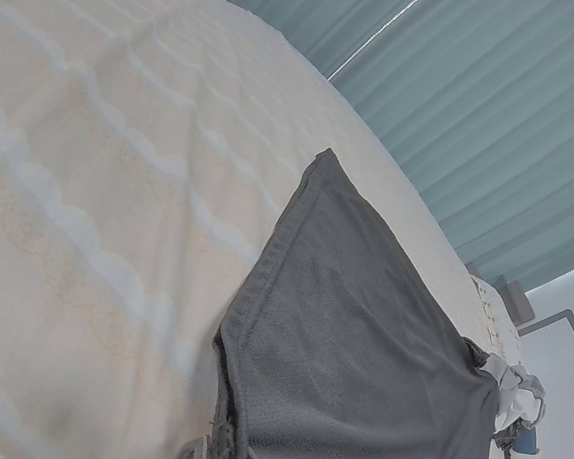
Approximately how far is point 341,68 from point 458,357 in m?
1.485

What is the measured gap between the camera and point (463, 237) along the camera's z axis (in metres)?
1.723

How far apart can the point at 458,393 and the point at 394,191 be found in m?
0.527

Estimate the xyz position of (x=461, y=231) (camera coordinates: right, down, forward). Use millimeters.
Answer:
(1050, -26, 1710)

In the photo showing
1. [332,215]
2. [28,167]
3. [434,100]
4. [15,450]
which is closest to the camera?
[15,450]

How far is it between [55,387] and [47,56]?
0.216 meters

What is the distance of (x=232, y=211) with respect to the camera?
0.636 ft

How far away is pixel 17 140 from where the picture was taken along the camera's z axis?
103 millimetres

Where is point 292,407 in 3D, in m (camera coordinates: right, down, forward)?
(0.007, 0.090, 0.134)

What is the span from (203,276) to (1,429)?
0.384 feet

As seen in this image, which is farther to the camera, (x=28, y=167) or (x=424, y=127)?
(x=424, y=127)

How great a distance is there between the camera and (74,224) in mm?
106

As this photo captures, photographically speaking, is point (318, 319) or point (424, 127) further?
point (424, 127)

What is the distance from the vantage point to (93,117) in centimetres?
15.0

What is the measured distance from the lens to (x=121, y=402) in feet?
0.269

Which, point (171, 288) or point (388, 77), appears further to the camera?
point (388, 77)

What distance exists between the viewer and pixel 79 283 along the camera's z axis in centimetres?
9.5

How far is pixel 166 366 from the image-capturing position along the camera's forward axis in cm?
10.2

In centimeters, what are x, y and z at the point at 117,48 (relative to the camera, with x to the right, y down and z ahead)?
(-13.5, -16.7, 21.4)

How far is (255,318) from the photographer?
0.147 meters

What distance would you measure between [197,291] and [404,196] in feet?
2.833

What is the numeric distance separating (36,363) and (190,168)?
148 mm

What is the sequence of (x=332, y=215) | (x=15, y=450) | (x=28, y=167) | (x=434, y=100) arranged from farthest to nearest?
1. (x=434, y=100)
2. (x=332, y=215)
3. (x=28, y=167)
4. (x=15, y=450)
